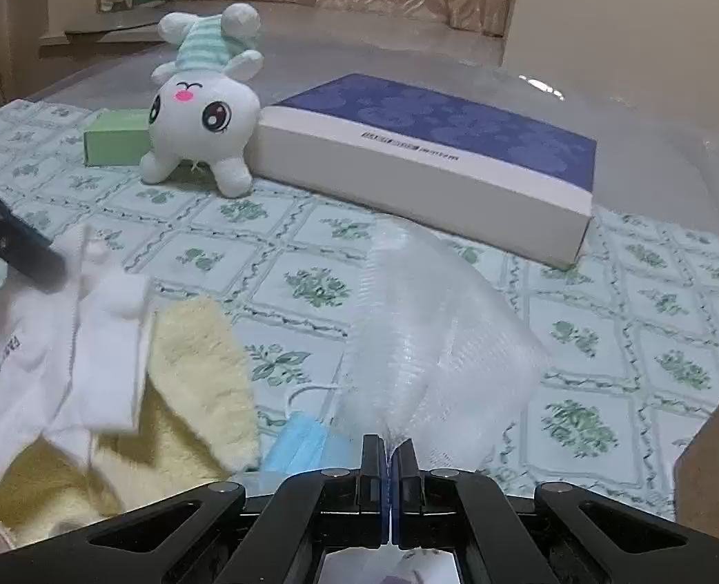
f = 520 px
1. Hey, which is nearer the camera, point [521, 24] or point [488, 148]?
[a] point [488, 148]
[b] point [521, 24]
a
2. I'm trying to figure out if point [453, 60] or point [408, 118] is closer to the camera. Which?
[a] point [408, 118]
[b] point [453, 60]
a
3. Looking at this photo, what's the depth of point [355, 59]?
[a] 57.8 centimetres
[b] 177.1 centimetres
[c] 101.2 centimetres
c
